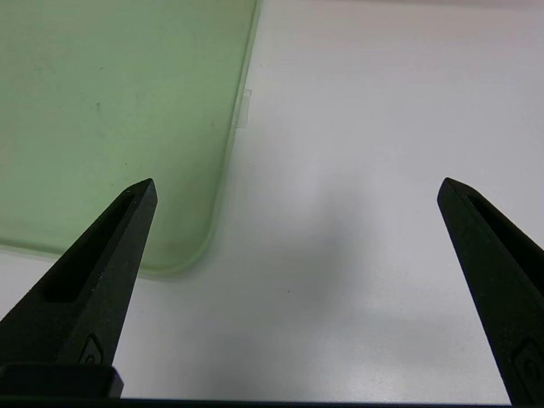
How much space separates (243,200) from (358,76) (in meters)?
0.128

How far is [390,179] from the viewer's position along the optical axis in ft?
0.816

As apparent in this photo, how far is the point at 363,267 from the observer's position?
9.07 inches

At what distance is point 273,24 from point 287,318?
22.7 cm

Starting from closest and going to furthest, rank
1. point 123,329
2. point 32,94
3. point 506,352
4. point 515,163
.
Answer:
point 506,352
point 123,329
point 515,163
point 32,94

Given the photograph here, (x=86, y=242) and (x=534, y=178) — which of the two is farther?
(x=534, y=178)

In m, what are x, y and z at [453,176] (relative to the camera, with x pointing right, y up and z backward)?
(0.120, 0.018, -0.247)

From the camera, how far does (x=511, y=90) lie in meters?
0.267

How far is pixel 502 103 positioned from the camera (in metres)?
0.264

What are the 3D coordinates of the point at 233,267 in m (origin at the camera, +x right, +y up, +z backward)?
(-0.025, -0.041, -0.235)

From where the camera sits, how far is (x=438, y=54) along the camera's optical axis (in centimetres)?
28.1

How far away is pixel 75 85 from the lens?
28.5 centimetres

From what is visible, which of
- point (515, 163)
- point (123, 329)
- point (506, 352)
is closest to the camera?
point (506, 352)

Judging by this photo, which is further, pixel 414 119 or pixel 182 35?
pixel 182 35

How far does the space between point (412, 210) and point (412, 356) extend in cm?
8.9

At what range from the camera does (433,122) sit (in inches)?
10.30

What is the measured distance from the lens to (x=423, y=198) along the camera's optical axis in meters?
0.243

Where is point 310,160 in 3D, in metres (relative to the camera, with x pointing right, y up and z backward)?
(0.026, 0.030, -0.256)

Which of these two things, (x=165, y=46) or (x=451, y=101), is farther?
(x=165, y=46)

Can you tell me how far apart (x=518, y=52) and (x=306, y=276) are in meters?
0.231

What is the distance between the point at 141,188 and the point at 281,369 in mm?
147

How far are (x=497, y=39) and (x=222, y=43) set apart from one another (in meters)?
0.210

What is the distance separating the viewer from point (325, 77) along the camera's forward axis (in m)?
0.279
